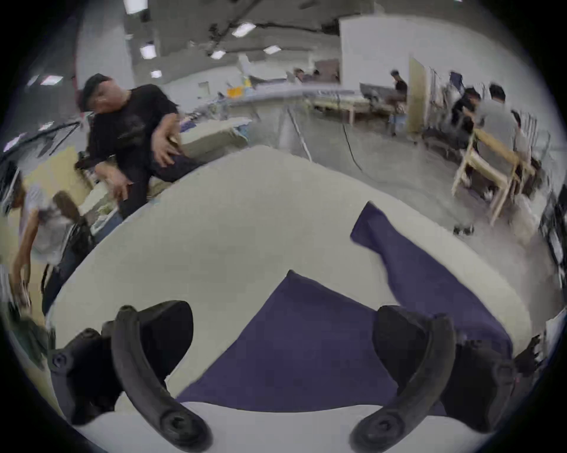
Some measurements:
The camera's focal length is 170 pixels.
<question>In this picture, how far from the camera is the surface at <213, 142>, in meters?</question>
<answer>1.169</answer>
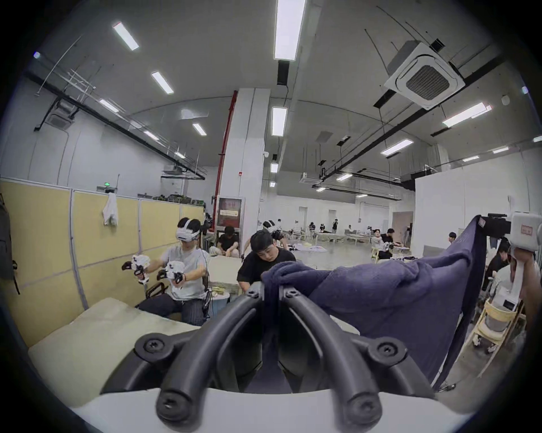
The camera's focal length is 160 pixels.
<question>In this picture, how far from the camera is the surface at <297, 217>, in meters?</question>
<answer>9.264</answer>
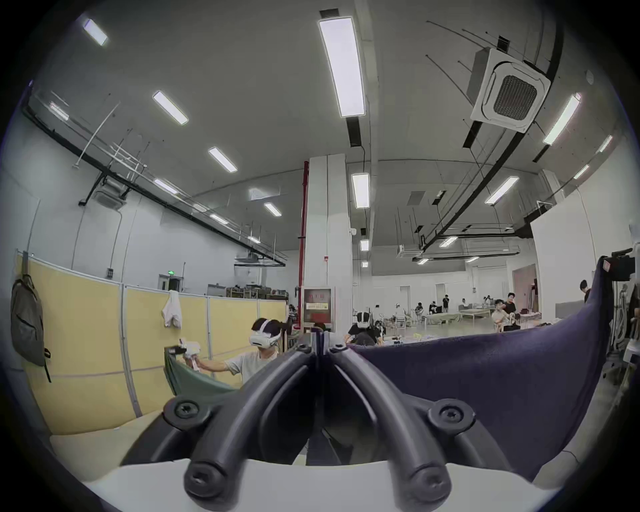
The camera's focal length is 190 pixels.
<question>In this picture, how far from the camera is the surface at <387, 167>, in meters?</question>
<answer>4.983</answer>
